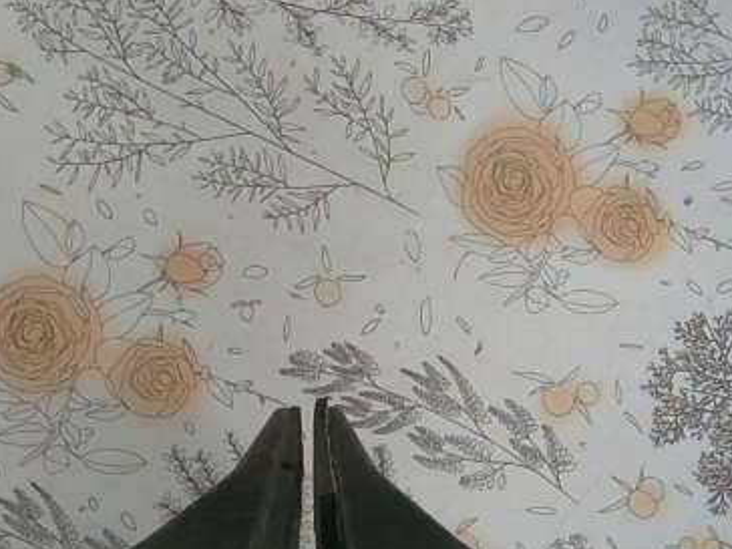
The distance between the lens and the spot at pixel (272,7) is 27.7 cm.
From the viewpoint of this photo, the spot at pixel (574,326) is 28.2 cm away.
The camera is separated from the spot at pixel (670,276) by 28.9 cm.
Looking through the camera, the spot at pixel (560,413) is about 27.9 cm away.
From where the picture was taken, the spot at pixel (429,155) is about 28.0 cm away.
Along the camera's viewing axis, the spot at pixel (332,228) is 27.3 cm out.
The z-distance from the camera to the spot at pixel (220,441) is 26.0 cm.
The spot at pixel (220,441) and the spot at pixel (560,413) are 11.8 cm apart.
